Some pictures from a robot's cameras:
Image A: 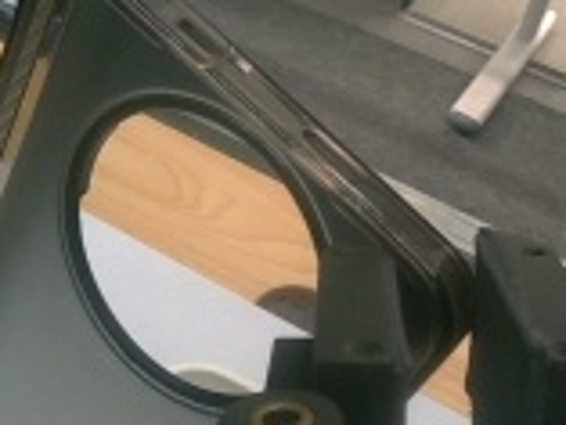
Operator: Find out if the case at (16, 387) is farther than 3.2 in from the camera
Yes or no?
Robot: yes
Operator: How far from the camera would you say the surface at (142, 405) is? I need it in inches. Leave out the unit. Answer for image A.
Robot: 5.7
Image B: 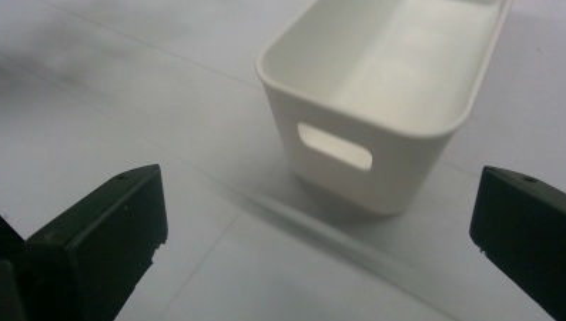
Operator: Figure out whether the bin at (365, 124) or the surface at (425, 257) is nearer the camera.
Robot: bin at (365, 124)
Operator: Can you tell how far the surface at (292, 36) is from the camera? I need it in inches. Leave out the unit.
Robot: 6.7
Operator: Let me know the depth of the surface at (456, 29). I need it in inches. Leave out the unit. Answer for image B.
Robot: 11.3
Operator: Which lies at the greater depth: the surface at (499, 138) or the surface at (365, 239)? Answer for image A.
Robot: surface at (499, 138)
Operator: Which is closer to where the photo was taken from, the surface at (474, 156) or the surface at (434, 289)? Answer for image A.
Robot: surface at (434, 289)
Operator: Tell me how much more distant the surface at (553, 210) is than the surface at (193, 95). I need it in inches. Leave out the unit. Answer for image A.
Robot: 49.6
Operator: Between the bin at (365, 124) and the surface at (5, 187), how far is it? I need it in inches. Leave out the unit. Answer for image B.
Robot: 11.6
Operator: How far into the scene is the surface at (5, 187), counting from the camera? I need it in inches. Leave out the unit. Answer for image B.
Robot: 10.1
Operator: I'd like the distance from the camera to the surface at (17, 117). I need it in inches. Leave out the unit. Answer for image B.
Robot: 11.9
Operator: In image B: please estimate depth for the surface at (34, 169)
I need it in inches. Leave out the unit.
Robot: 10.4
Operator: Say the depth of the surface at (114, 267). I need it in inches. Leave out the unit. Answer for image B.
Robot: 2.6
